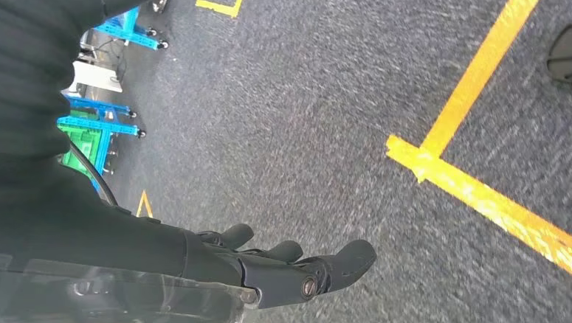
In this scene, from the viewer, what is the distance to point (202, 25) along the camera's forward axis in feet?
5.511

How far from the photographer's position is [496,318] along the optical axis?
475mm

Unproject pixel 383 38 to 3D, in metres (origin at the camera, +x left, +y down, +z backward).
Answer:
(-0.223, -0.280, -0.728)

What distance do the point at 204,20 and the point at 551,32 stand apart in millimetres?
1557

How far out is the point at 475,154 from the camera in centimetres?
53.5

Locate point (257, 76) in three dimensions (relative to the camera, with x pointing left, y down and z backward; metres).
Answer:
(0.100, -0.306, -1.152)

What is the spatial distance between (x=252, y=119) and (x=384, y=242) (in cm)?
66.2

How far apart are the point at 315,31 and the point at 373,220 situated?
575 mm

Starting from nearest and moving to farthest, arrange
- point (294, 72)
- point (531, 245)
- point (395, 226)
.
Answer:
point (531, 245) < point (395, 226) < point (294, 72)

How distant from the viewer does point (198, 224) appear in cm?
137.7

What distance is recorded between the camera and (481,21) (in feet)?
1.847

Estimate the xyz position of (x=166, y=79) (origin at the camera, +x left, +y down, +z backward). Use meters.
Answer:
(0.770, -0.530, -2.061)

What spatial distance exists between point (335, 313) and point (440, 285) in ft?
0.880

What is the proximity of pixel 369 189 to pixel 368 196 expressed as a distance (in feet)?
0.048

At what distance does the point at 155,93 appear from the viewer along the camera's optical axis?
2227mm

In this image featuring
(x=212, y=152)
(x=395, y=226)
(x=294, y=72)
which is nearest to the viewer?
(x=395, y=226)

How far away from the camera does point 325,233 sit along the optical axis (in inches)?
30.64

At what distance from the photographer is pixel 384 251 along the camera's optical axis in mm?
643

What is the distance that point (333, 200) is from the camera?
30.45 inches

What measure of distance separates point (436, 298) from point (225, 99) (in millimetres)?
1063

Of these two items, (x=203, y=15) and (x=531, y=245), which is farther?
(x=203, y=15)

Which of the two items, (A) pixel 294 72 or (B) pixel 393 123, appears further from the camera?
(A) pixel 294 72
